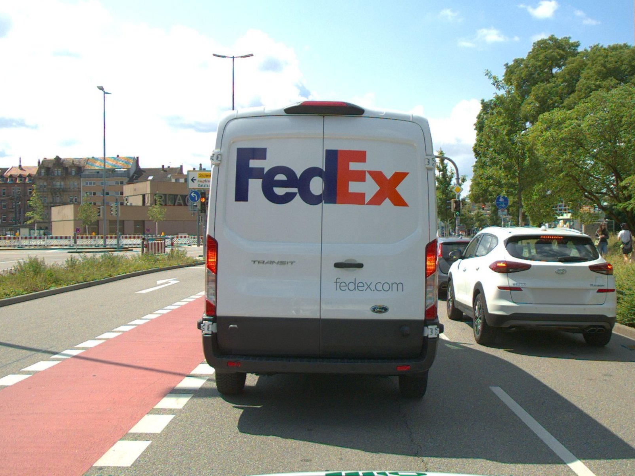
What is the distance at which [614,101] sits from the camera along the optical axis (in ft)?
96.8

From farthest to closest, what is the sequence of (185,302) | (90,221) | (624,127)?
(90,221), (624,127), (185,302)

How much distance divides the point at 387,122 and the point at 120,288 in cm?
1317

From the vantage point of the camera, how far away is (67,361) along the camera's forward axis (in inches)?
300

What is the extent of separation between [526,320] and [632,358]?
1378 mm

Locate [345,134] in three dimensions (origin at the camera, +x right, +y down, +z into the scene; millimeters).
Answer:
(232, -811, 5242)

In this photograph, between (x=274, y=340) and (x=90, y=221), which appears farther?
(x=90, y=221)

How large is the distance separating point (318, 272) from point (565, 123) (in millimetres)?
27717

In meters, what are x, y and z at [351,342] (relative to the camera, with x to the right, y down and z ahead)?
(0.27, 0.79, 5.08)

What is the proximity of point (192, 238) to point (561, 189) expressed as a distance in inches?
1785

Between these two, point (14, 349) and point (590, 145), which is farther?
point (590, 145)

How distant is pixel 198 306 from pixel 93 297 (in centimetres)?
298

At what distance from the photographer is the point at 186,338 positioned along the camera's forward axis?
9.25 m

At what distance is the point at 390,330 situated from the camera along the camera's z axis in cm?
507

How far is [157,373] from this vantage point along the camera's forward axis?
23.1 feet

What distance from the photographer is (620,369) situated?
739 centimetres

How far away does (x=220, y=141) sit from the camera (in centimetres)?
529

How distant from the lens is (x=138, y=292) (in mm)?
15990

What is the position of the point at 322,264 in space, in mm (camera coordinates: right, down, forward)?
(45, 204, 5169)

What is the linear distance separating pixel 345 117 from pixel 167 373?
352cm

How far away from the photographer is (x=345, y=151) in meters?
5.24

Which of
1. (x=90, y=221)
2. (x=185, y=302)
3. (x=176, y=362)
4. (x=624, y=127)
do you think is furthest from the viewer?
(x=90, y=221)

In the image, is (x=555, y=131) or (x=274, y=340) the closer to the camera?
(x=274, y=340)
